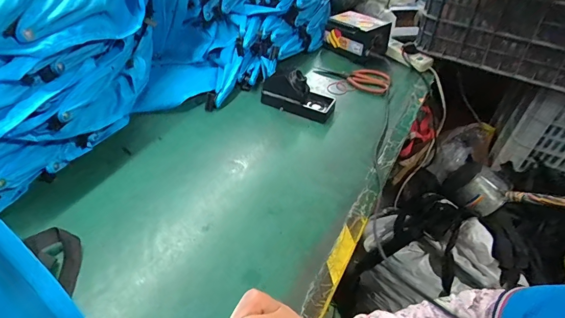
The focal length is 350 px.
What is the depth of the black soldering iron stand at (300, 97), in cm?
77.3
